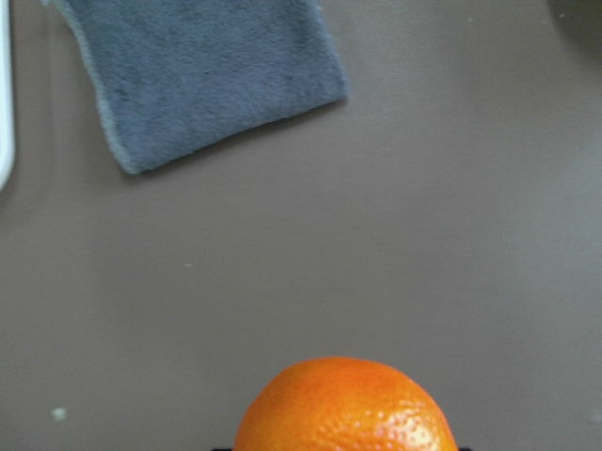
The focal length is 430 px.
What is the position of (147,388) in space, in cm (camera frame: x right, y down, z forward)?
(-7.6, 8.0, 21.2)

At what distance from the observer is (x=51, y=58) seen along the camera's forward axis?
0.795 feet

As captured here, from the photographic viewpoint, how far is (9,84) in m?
0.24

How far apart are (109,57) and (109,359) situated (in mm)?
157

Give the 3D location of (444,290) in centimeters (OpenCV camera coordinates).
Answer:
(6.8, 3.2, 20.8)

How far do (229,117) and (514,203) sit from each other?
0.15m

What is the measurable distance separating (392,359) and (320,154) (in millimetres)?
106

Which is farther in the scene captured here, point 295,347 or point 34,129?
point 34,129

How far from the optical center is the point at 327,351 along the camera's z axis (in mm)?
208

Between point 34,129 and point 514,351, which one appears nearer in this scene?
point 514,351

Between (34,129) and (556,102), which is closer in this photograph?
(556,102)

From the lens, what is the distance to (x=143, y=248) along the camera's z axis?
22.3 cm

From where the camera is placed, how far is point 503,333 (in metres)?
0.20

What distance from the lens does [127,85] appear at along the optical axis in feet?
0.75

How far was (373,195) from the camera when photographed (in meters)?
0.22

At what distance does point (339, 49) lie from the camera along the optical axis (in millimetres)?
230

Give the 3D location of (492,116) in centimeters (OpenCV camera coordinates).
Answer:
(9.6, -5.4, 21.8)

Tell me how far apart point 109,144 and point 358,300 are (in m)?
0.15

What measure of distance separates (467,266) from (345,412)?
0.371ft

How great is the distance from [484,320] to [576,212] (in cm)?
6.9

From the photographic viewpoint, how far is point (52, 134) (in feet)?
0.77
